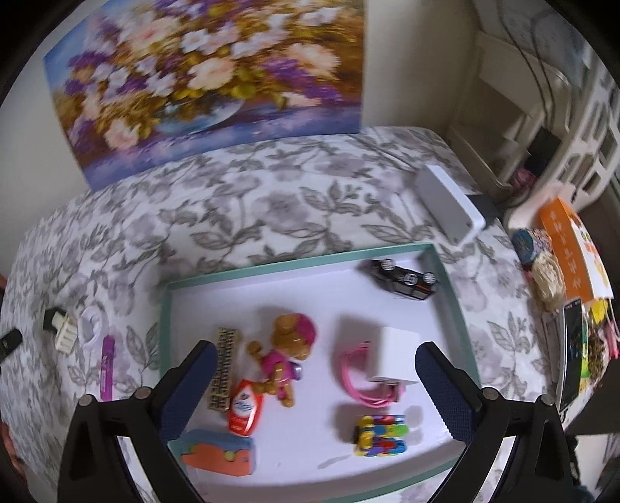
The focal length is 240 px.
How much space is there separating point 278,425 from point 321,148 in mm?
387

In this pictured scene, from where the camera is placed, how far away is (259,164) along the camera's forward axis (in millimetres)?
336

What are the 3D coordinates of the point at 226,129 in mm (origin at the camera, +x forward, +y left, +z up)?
(335, 150, 247)

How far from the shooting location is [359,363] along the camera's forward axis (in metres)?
0.210

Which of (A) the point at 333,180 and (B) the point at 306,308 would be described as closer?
(B) the point at 306,308

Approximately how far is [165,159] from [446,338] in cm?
52.4

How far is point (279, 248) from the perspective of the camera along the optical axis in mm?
269

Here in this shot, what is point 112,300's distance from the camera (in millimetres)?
235

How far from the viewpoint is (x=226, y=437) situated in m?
0.163

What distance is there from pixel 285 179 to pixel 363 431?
31.4 centimetres

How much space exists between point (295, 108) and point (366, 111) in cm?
16.4

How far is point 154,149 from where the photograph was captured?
32.5 cm

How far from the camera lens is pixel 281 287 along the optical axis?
245mm

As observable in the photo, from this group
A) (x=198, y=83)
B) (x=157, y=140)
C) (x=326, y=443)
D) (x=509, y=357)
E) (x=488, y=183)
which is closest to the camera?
(x=326, y=443)

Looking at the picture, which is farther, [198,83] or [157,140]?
[157,140]

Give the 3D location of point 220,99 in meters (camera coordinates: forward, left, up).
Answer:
(0.288, 0.151, 0.280)

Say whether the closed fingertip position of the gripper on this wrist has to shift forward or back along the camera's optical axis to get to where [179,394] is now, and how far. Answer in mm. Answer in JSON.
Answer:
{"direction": "back", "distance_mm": 61}

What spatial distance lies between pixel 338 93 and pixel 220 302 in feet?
1.191

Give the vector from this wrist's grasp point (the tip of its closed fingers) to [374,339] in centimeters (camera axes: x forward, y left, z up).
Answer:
(5.4, -4.7, -1.7)

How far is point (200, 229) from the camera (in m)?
0.282

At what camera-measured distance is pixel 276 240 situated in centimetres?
27.4

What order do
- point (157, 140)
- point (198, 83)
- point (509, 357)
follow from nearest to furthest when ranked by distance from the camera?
point (509, 357) < point (198, 83) < point (157, 140)

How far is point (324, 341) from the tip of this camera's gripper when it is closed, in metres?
0.096

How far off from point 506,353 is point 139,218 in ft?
1.794

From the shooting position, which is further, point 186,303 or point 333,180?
point 333,180

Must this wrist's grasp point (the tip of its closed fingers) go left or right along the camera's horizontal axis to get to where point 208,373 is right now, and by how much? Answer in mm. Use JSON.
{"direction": "left", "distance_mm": 50}

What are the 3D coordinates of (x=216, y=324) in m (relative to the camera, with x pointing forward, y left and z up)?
(0.226, 0.101, -0.054)
